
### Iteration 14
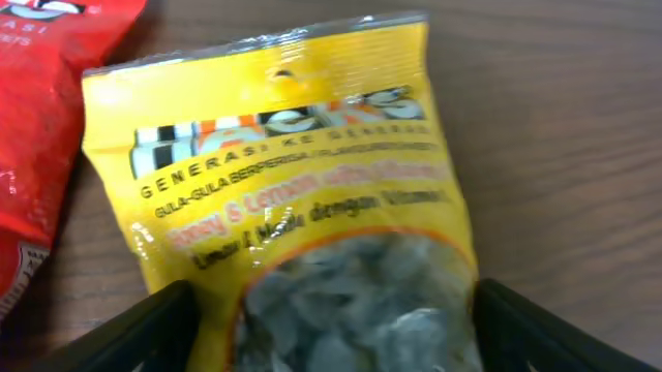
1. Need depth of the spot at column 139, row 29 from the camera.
5.3 in
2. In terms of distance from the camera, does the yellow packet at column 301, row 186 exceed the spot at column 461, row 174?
No
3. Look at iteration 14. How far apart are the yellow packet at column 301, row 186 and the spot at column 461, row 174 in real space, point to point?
3.0 in

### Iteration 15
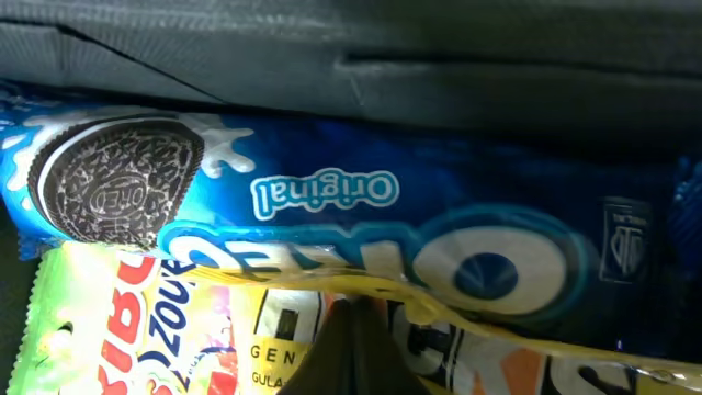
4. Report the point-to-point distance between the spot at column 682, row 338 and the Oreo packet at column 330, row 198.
3.0 in

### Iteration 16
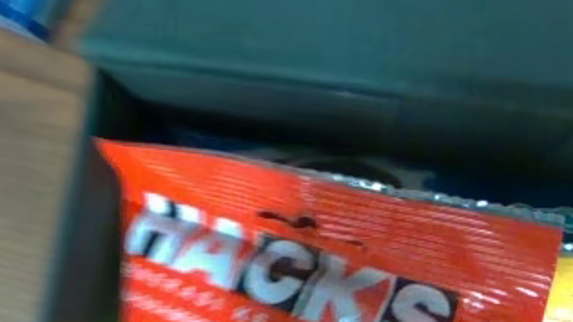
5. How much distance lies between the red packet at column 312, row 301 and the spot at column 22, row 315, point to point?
5.3 in
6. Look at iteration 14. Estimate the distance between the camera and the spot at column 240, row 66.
3.6 in
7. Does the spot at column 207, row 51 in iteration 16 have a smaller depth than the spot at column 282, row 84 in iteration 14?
No
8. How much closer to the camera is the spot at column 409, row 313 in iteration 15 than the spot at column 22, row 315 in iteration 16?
5.1 in
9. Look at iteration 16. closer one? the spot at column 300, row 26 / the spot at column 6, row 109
The spot at column 300, row 26
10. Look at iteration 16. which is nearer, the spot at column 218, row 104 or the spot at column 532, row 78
The spot at column 532, row 78
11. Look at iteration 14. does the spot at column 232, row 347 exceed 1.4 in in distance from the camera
Yes
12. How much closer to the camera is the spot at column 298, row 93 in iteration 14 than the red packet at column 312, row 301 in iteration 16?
1.9 in
